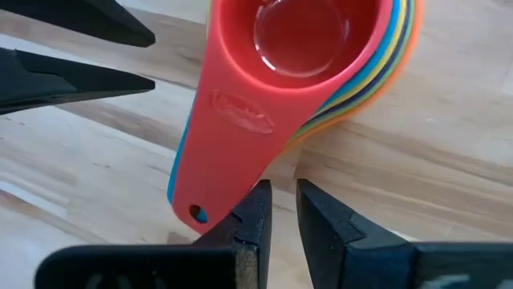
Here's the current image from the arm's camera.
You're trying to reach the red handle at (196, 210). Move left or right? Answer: Left
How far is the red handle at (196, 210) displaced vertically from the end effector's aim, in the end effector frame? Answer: Down by 15 mm
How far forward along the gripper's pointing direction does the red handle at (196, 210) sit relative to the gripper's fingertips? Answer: Approx. 6 mm
